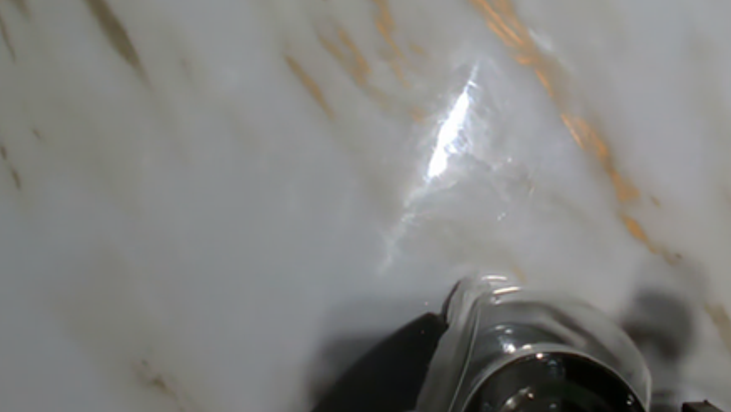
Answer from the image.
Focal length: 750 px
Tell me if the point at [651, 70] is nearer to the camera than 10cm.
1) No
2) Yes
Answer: 1)
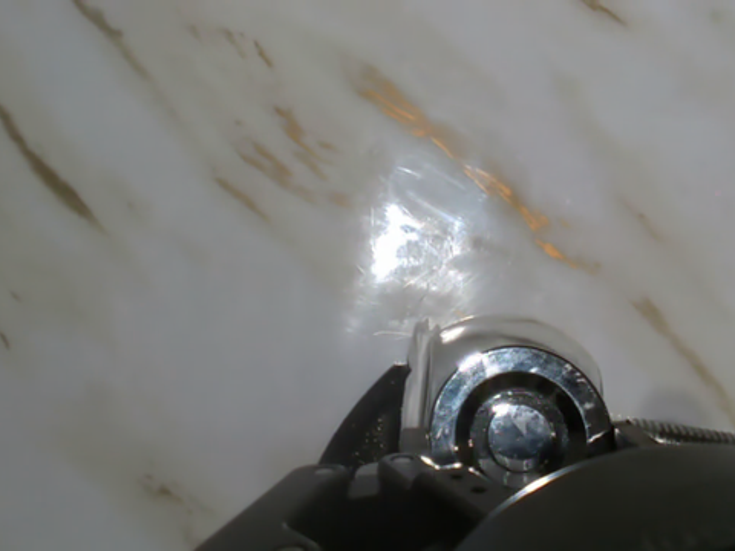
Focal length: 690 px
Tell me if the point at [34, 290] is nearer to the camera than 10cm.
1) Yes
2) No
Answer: 2)
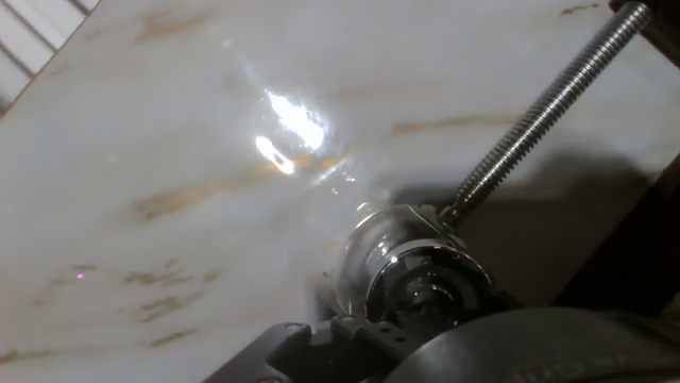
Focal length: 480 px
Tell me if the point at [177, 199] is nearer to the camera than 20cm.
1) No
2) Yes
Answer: 1)
